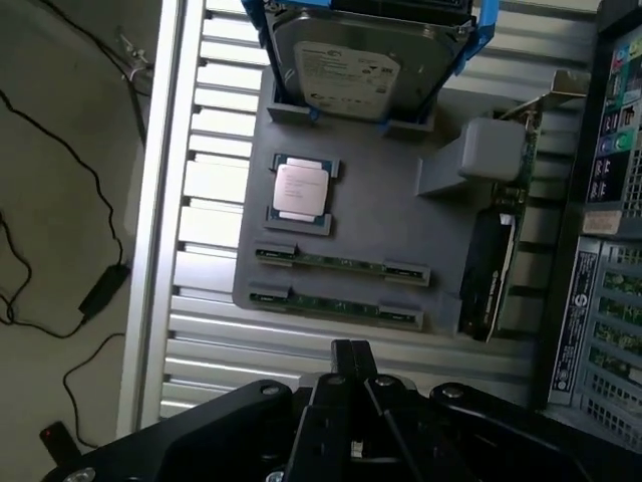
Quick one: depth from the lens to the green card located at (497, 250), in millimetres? 264 millimetres
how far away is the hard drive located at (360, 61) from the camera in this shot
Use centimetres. 22.2 centimetres
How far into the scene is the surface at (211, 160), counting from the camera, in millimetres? 347 millimetres
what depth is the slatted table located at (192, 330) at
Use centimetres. 35.3 centimetres
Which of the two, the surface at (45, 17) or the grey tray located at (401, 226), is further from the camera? the surface at (45, 17)
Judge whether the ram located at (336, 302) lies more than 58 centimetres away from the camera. no
